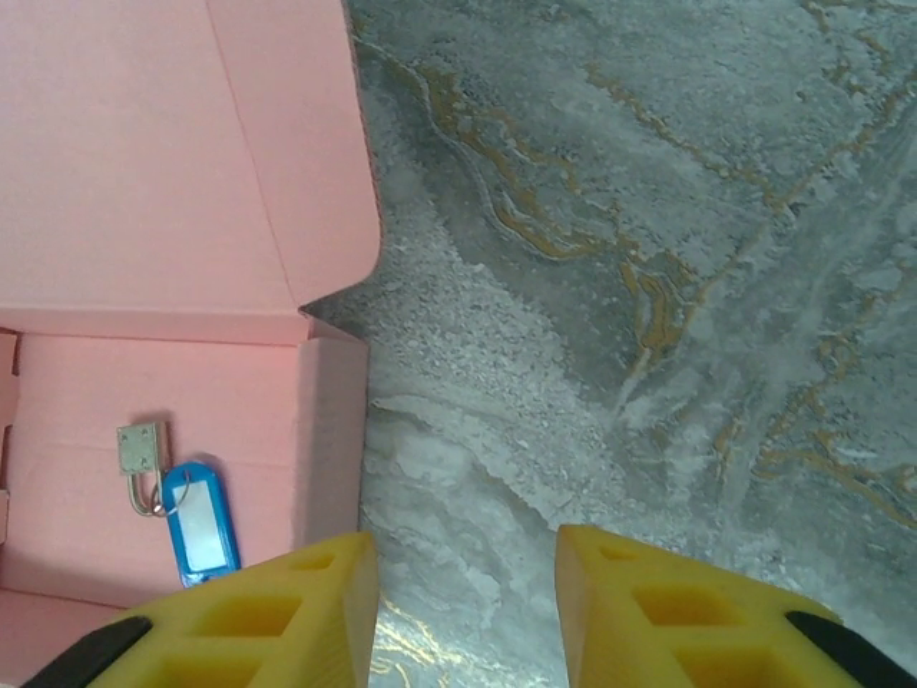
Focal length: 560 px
1. Does moving the gripper forward 4 cm result in the fingertips passing the blue-rimmed tag?
1) Yes
2) No
2
2. Name the horizontal direction in the image that the box at (x=189, y=197) should be moved to align with the gripper.
1) right
2) left
1
3. Moving left or right — which one takes the gripper toward the blue-rimmed tag?
1) right
2) left
2
4. What vertical direction in the picture is the box at (x=189, y=197) from the blue-rimmed tag, up or down?
1) up
2) down
1
